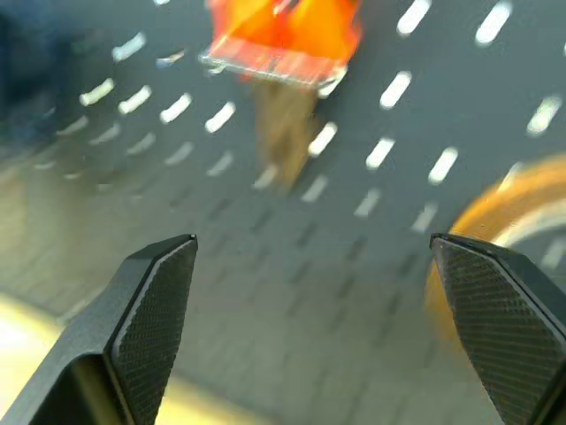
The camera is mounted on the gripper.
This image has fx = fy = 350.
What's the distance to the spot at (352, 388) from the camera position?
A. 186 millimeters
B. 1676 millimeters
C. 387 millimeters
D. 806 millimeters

A.

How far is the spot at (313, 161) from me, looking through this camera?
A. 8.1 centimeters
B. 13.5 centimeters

B.

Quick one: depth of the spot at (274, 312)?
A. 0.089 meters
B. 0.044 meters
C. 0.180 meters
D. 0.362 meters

C.

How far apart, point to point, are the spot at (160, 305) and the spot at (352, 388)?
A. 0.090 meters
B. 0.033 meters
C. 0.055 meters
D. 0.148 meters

D.

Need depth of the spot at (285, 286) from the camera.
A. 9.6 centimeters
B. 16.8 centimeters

B.

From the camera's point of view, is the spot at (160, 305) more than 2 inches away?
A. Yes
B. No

A.

